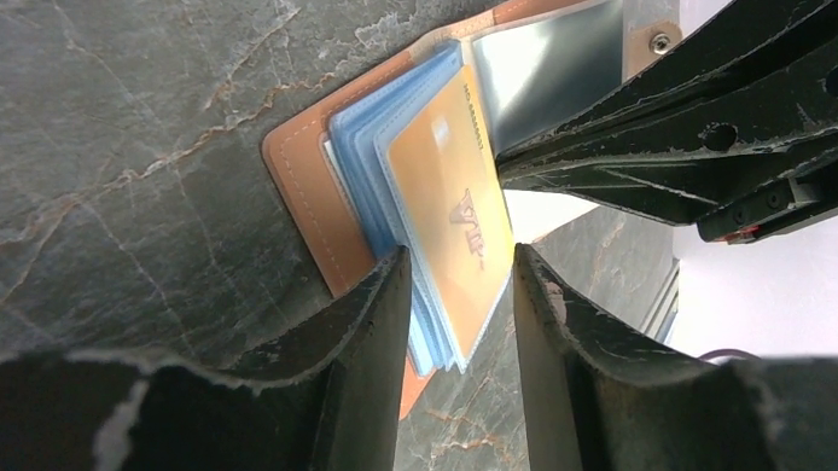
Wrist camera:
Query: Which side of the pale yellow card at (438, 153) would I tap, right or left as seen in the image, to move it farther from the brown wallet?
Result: left
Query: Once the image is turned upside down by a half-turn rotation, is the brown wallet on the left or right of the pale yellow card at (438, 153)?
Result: right
